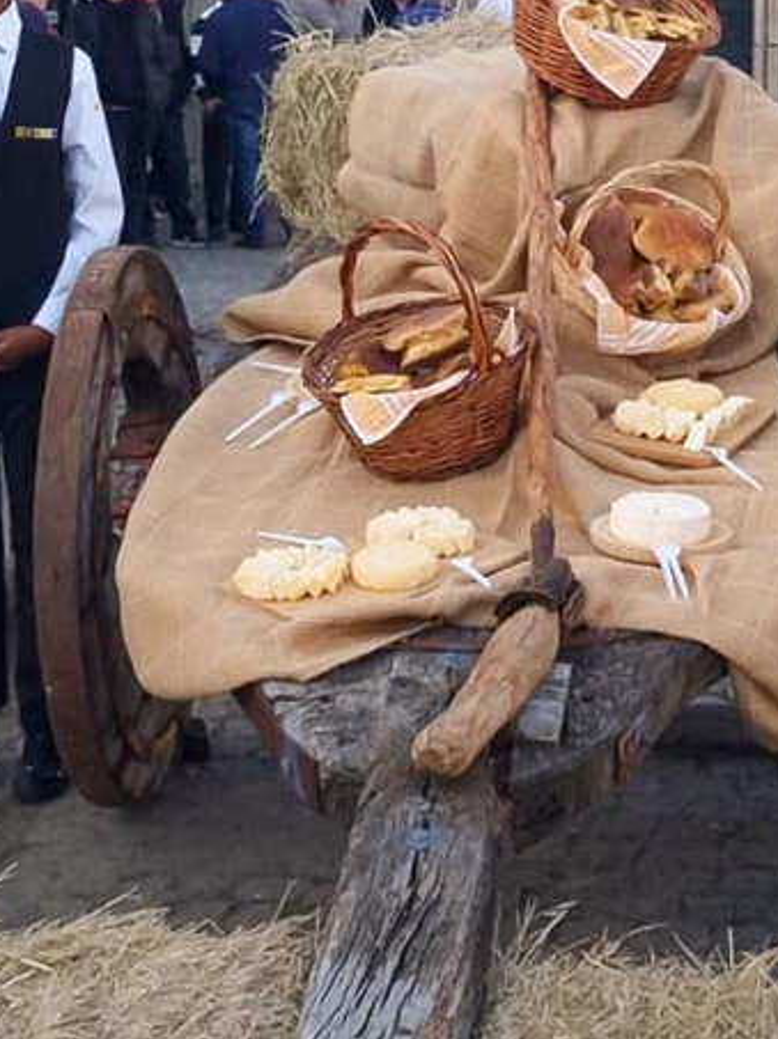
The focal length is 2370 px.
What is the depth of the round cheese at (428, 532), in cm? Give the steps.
Edges: (367, 522), (476, 544)
Real size ≈ 18.4 cm
Size in pixels = sqrt((476 - 367)^2 + (544 - 522)^2) = 111 px
Depth = focal length * real size / size in pixels = 2370 * 18.4 / 111 = 392.9 cm
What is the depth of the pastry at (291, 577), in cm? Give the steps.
Edges: (231, 578), (349, 569)
Real size ≈ 19.1 cm
Size in pixels = sqrt((349 - 231)^2 + (578 - 569)^2) = 118 px
Depth = focal length * real size / size in pixels = 2370 * 19.1 / 118 = 383.6 cm
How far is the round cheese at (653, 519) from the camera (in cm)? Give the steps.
Edges: (607, 519), (714, 519)
Real size ≈ 18.0 cm
Size in pixels = 714 - 607 = 107 px
Depth = focal length * real size / size in pixels = 2370 * 18.0 / 107 = 398.7 cm
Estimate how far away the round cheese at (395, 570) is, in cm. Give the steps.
Edges: (349, 566), (441, 566)
Real size ≈ 14.6 cm
Size in pixels = 441 - 349 = 92 px
Depth = focal length * real size / size in pixels = 2370 * 14.6 / 92 = 376.1 cm
